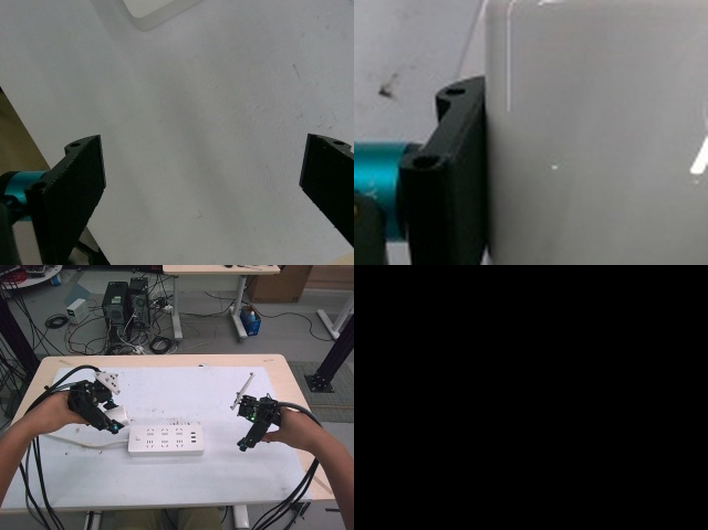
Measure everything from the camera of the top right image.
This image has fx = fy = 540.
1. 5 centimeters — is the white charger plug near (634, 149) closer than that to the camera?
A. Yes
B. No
B. No
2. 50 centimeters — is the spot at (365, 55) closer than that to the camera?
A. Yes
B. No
A. Yes
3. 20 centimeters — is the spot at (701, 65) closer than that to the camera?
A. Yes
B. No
A. Yes
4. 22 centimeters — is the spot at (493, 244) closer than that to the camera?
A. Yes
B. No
A. Yes
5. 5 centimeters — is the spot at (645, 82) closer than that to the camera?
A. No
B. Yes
A. No
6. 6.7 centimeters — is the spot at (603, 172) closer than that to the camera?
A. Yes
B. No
B. No
